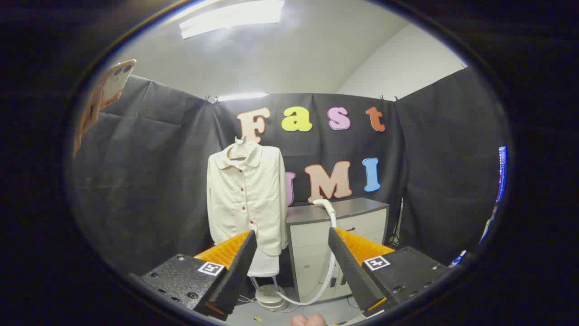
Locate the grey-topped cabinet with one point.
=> (311, 234)
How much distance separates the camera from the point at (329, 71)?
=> 1.840 m
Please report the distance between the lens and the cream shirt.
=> 0.661 m
